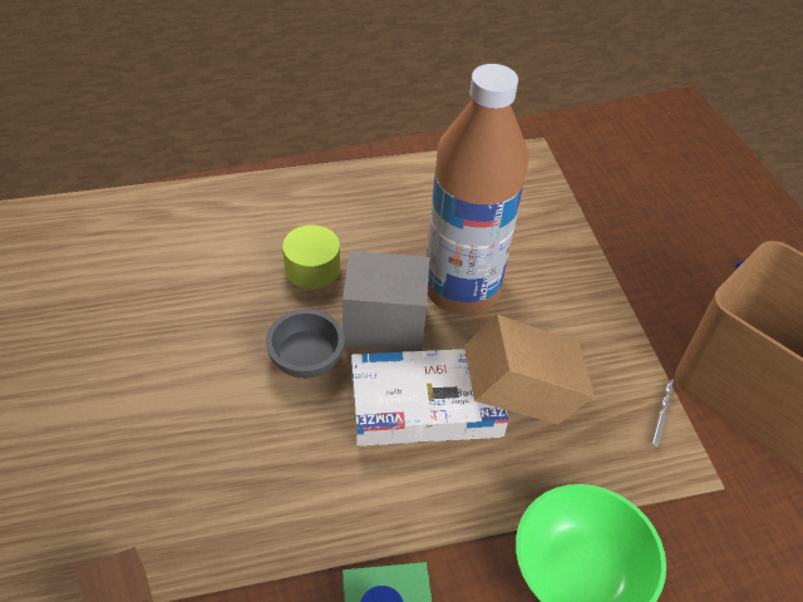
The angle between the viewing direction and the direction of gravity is 40 deg.
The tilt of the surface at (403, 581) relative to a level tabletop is 0 deg.
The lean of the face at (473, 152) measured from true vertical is 26 deg.
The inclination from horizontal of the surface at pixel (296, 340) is 2 deg.
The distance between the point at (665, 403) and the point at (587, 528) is 127 millimetres.
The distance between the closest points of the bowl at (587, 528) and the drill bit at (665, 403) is 70 millimetres.
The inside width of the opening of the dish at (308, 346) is 50 millimetres.
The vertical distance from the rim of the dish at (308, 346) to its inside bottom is 16 millimetres.
